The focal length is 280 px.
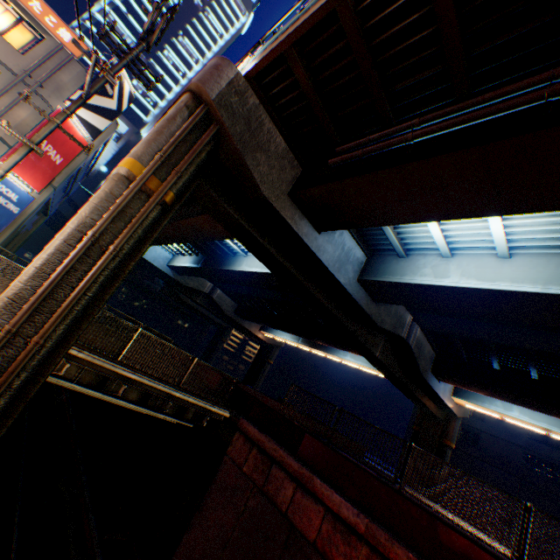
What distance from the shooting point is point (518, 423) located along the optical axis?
1983 centimetres

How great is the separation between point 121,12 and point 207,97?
50.6m

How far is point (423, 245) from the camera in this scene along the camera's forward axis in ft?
37.1

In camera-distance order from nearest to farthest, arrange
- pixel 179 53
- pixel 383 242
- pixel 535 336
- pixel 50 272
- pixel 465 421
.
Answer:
pixel 50 272 < pixel 383 242 < pixel 535 336 < pixel 465 421 < pixel 179 53

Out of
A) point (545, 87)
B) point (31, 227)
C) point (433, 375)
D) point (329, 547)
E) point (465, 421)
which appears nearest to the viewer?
point (545, 87)

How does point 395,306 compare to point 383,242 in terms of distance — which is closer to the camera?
point 383,242

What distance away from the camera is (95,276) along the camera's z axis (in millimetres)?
6656

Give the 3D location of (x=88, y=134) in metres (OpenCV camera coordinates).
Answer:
(-11.93, -9.09, 17.47)

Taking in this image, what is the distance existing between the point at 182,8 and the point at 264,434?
206 feet

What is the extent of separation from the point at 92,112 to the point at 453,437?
37.3 metres

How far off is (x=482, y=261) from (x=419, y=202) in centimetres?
431

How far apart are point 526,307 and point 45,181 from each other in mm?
23914

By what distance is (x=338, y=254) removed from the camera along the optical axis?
12.0 meters

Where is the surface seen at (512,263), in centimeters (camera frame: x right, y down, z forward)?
(764, -53, 920)

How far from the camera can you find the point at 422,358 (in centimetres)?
1836

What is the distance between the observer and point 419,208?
7.76m

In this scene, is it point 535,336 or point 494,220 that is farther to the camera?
point 535,336

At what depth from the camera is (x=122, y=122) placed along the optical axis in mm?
41062

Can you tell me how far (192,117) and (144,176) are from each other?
2.31 meters

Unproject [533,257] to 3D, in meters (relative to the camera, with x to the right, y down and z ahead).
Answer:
(8.06, -0.71, 8.91)

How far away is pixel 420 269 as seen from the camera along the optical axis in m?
11.2

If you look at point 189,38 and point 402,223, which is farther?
point 189,38

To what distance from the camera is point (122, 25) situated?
4034cm
